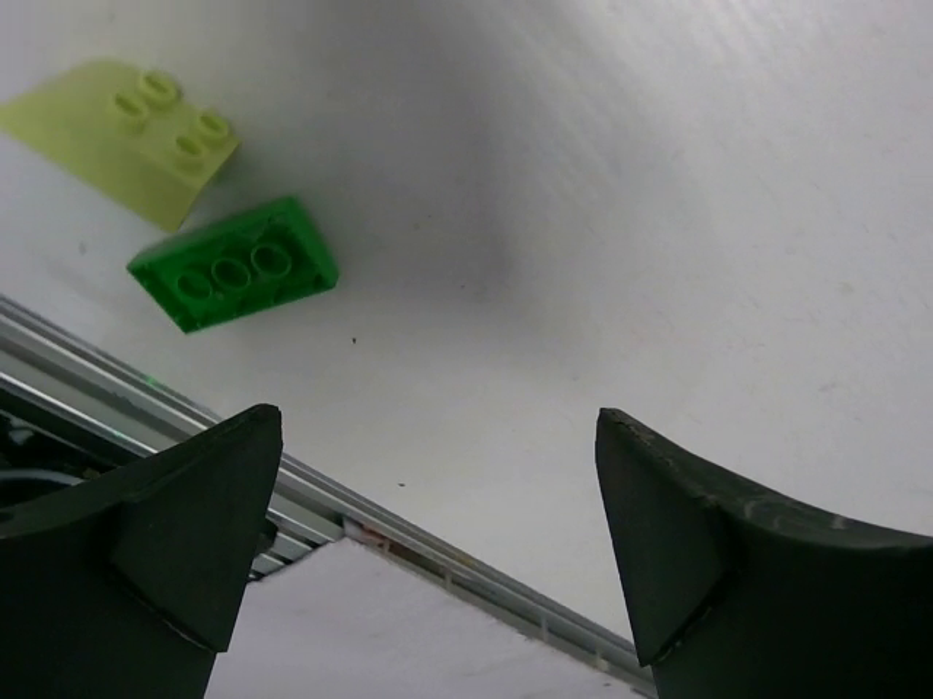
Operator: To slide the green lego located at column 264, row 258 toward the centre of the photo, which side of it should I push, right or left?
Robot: left
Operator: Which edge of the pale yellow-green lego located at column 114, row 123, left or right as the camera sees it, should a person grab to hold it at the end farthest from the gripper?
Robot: left
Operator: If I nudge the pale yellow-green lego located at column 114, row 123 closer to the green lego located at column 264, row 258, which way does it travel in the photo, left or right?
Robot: right
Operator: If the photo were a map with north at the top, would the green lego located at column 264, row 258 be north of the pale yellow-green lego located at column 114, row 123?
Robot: no
